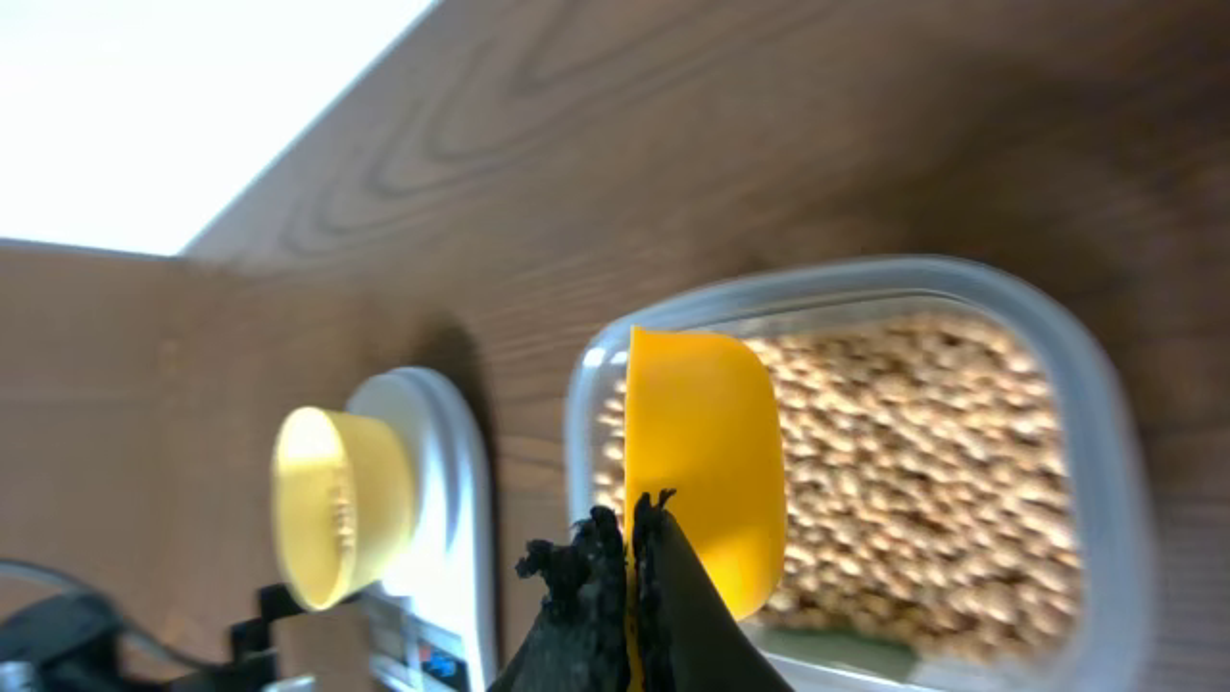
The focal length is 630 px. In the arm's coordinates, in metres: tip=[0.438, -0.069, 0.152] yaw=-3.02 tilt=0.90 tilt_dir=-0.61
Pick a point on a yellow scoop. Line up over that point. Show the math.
Yellow scoop: pixel (702, 439)
Where the gripper would land: (706, 547)
Error right in the image ≈ 0.000 m
Error up in the image ≈ 0.020 m
Image right, in the arm's axes = (cos(yaw), sin(yaw)) = (cos(-3.02), sin(-3.02)) = (-0.993, -0.121)
Image up, in the arm's axes = (-sin(yaw), cos(yaw)) = (0.121, -0.993)
Move = error right × image right + error up × image up = 0.000 × (-0.993, -0.121) + 0.020 × (0.121, -0.993) = (0.002, -0.020) m
New position = tip + move = (0.438, -0.069) + (0.002, -0.020) = (0.440, -0.089) m
Length of the move = √(0.002² + (-0.020)²) = 0.02010 m
Lined up before the move (within 0.02 m)? 0.02010 ≥ 0.02, so no
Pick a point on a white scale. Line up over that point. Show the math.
White scale: pixel (433, 596)
Where the gripper would land: (706, 547)
Error right in the image ≈ -0.293 m
Error up in the image ≈ -0.088 m
Image right, in the arm's axes = (cos(yaw), sin(yaw)) = (cos(-3.02), sin(-3.02)) = (-0.993, -0.121)
Image up, in the arm's axes = (-sin(yaw), cos(yaw)) = (0.121, -0.993)
Move = error right × image right + error up × image up = -0.293 × (-0.993, -0.121) + (-0.088) × (0.121, -0.993) = (0.280, 0.123) m
New position = tip + move = (0.438, -0.069) + (0.280, 0.123) = (0.718, 0.054) m
Length of the move = √(0.280² + 0.123²) = 0.306 m
Lined up before the move (within 0.02 m)? 0.306 ≥ 0.02, so no
